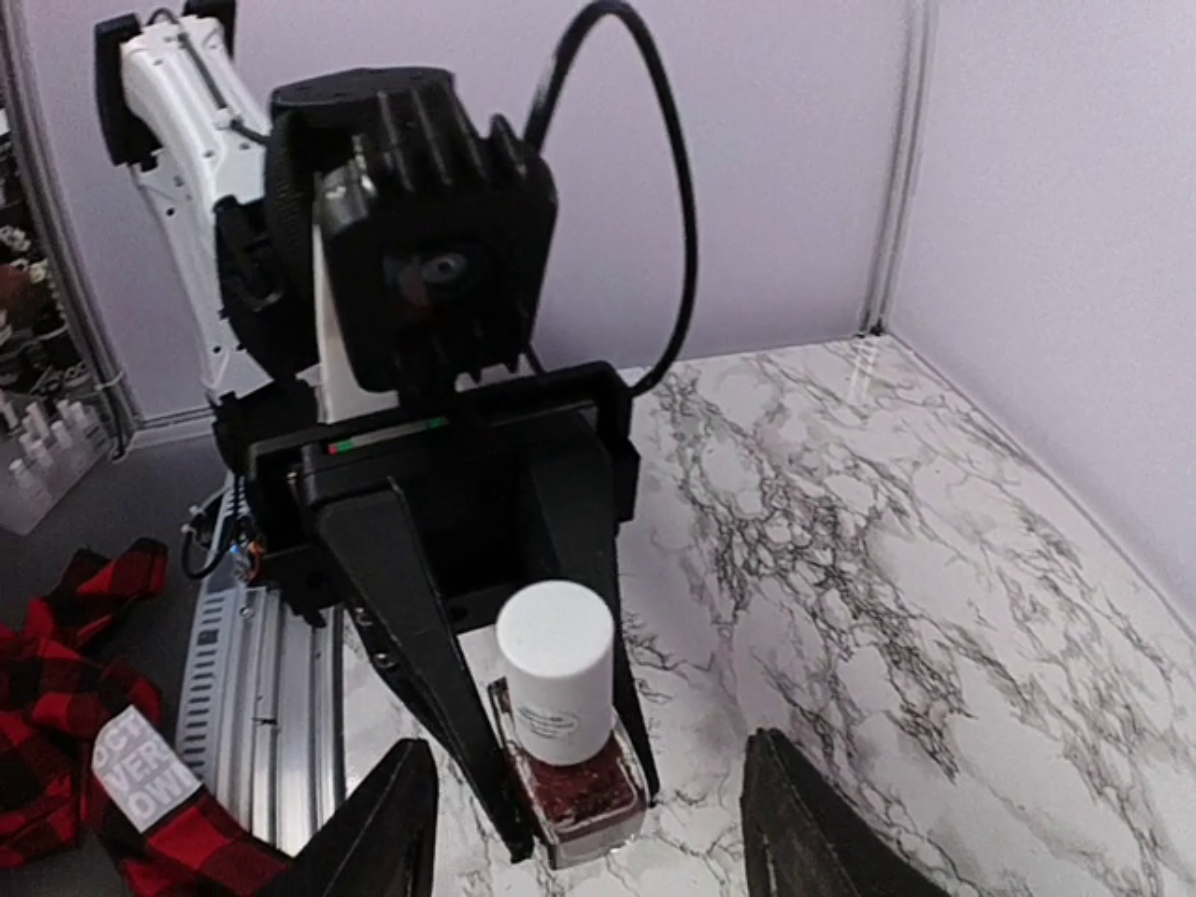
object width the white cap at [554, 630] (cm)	1.4
